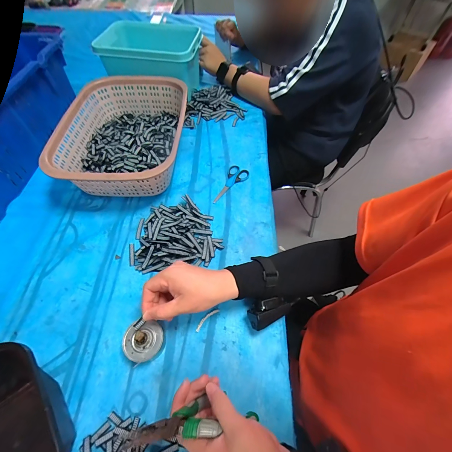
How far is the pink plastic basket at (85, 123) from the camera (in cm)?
56.3
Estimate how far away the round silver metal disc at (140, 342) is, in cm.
36.7
